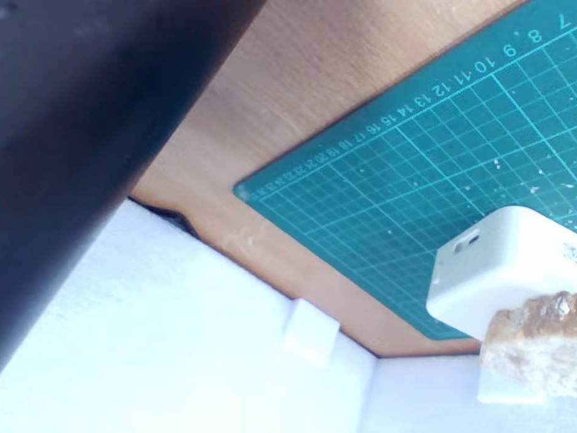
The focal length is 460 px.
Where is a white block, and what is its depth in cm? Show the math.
Position in the image: (312, 327)
Edges: (301, 357), (318, 309)
Apparent size = √((318 - 301)² + (357 - 309)²) = 51 px
True size ≈ 6.8 cm
Depth = focal length × true size / apparent size = 460 × 6.8 / 51 = 61.3 cm
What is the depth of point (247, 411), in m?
0.544
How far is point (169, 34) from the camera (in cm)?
14.7
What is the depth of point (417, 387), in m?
0.610
